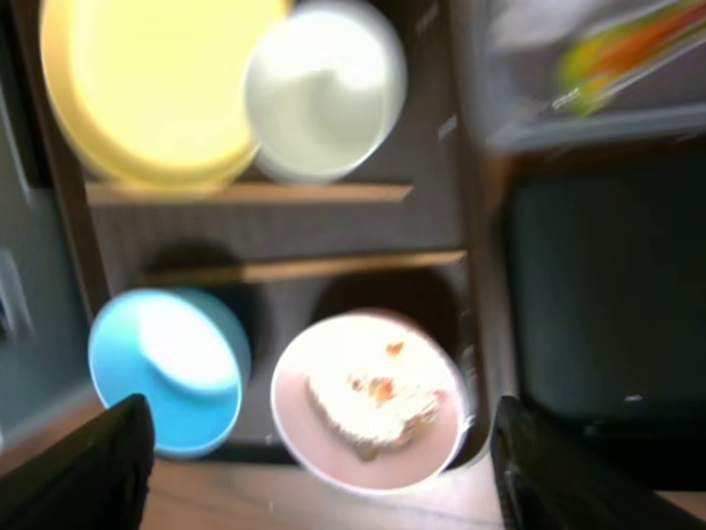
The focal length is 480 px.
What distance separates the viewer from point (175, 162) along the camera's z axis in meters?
0.326

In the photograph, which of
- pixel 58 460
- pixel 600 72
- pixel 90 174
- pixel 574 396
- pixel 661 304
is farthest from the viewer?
pixel 90 174

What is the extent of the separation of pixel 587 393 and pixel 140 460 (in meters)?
0.297

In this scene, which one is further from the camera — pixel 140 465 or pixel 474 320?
pixel 474 320

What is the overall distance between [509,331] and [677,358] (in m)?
0.095

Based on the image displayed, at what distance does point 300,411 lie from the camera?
33.3 cm

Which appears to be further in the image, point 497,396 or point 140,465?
point 497,396

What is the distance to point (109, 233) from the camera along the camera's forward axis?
35.1 cm

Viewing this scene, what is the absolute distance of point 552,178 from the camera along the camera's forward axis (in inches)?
11.27

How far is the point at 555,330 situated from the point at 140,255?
0.965ft

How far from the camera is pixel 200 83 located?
31.1cm

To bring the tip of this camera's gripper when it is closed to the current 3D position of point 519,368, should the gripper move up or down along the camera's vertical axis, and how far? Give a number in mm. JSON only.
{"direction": "down", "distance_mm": 32}

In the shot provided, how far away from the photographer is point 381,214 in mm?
309

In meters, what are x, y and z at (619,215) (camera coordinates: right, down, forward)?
(0.152, -0.028, 0.284)

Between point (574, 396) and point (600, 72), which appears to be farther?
point (574, 396)

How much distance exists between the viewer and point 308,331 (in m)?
0.321

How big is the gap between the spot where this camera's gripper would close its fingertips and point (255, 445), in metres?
0.304

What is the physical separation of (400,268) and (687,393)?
18.6 cm

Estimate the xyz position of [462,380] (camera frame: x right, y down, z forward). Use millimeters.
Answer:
(72, 77, 325)

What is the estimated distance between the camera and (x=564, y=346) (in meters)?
0.307

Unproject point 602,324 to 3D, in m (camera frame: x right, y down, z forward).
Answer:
(0.150, 0.036, 0.300)

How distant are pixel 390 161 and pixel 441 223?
50 millimetres

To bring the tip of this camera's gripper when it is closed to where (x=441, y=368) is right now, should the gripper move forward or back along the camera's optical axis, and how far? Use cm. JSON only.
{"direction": "forward", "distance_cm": 21.6}

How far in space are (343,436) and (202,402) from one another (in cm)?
11.6

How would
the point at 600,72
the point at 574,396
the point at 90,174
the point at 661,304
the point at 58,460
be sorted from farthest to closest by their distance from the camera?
the point at 90,174 > the point at 574,396 > the point at 661,304 > the point at 600,72 > the point at 58,460

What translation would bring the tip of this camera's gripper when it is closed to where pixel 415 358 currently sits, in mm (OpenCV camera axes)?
(47, 26, 220)

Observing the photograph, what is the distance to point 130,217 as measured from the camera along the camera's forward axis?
1.131 feet
